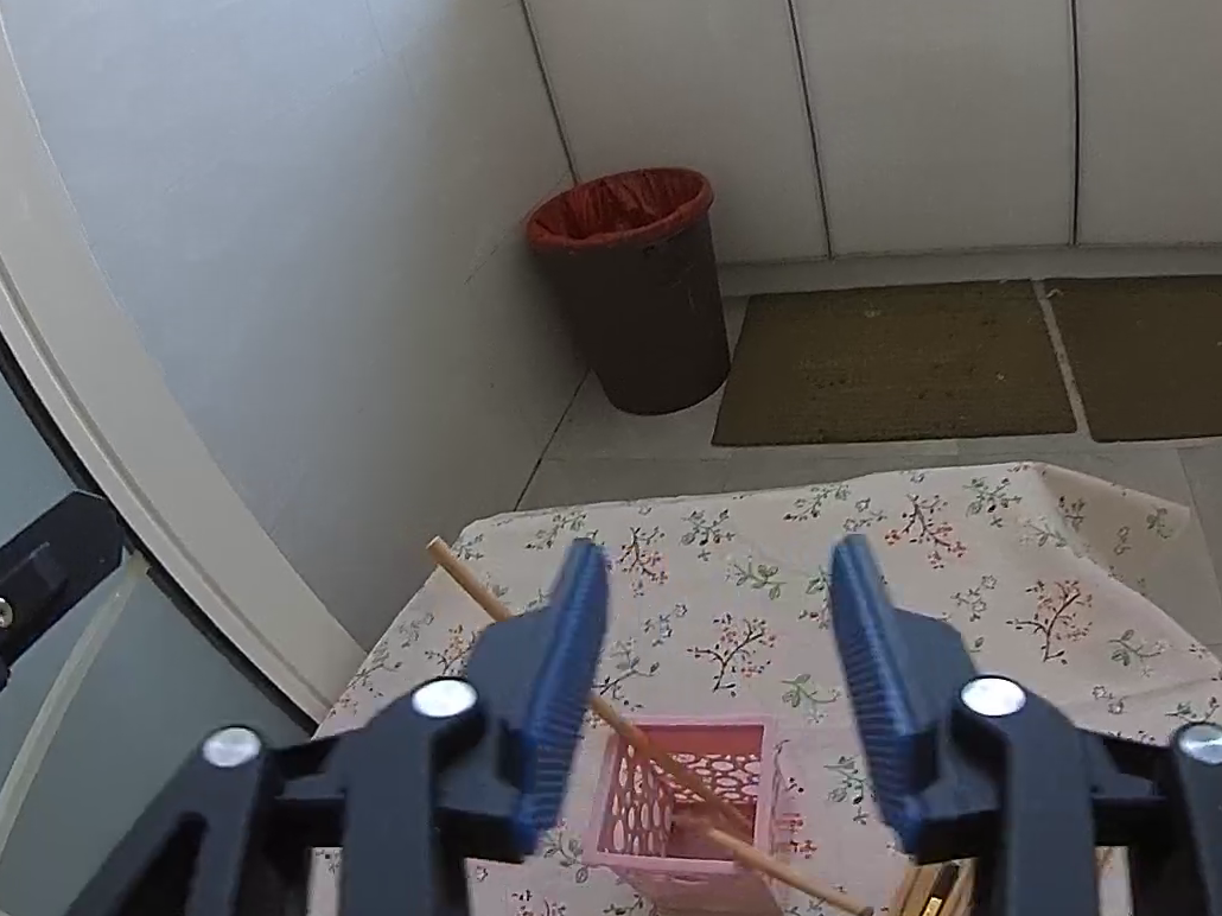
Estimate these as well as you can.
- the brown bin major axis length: 0.361 metres.
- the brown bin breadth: 0.219 metres.
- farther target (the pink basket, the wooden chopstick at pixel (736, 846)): The pink basket.
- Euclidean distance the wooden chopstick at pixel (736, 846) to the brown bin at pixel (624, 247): 0.743 metres.
